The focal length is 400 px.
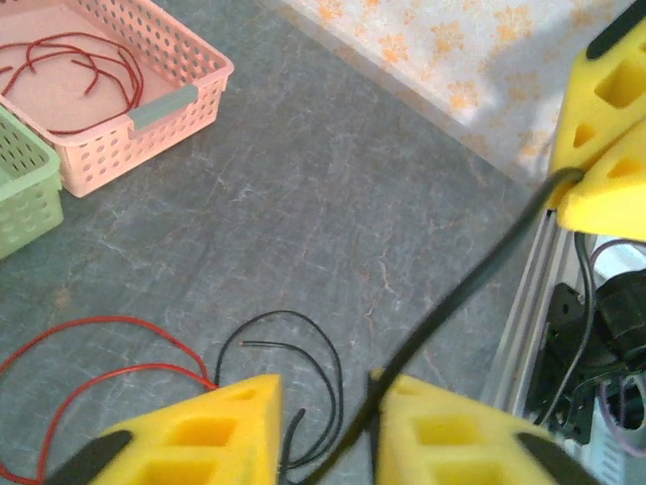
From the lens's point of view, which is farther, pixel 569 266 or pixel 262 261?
pixel 569 266

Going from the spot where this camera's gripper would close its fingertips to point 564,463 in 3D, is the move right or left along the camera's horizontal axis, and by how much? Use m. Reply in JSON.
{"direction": "right", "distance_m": 0.034}

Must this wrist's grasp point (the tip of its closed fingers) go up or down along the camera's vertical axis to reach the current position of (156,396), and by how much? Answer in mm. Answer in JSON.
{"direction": "down", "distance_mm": 85}

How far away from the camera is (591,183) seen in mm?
96

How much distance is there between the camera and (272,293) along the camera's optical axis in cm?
39.0

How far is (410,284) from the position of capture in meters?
0.45

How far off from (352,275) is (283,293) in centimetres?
8.4

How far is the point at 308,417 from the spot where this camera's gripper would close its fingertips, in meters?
0.27

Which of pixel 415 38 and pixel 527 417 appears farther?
pixel 415 38

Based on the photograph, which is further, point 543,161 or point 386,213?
point 543,161

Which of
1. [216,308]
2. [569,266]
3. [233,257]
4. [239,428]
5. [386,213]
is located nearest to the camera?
[239,428]

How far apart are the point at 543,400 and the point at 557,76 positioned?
456mm

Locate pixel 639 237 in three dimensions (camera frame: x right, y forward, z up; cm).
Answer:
(8.6, 10.5, 0.1)

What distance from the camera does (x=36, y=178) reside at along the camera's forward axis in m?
0.29

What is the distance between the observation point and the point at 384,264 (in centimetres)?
45.5

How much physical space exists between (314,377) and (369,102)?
0.45 meters

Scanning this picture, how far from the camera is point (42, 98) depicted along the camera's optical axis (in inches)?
16.74

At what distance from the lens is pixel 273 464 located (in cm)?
8.4

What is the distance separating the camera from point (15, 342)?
11.77 inches

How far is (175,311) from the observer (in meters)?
0.35

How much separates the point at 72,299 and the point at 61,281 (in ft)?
0.07

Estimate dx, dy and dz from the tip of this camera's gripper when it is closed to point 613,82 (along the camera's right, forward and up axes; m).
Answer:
(0.076, 0.009, 0.077)

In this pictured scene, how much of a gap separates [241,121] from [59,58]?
22.2cm

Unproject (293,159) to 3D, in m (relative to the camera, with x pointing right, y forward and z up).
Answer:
(-0.031, 0.502, 0.106)

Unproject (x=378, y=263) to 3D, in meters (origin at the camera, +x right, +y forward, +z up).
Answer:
(0.068, 0.454, -0.022)

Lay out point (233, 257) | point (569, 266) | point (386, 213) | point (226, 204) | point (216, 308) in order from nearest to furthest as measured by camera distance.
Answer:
point (216, 308), point (233, 257), point (226, 204), point (386, 213), point (569, 266)

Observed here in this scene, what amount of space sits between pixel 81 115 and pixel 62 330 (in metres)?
0.24
